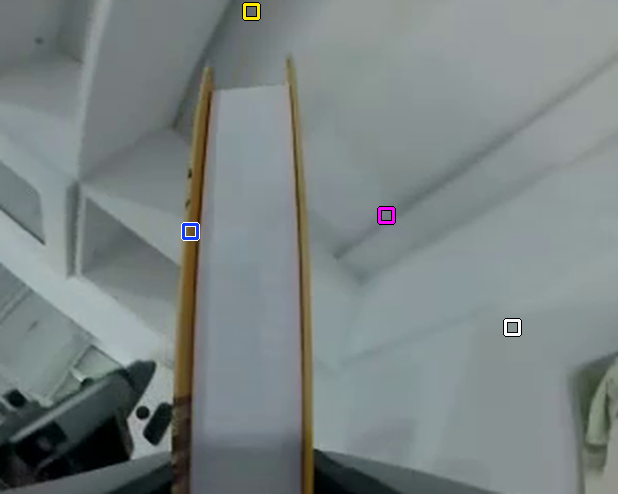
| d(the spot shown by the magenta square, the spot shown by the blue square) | 49.4 centimeters. |
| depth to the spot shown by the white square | 30.3 centimeters. |
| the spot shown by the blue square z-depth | 9.8 centimeters. |
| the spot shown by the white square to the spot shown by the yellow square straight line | 53.1 centimeters. |
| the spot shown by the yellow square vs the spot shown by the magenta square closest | The spot shown by the yellow square. |
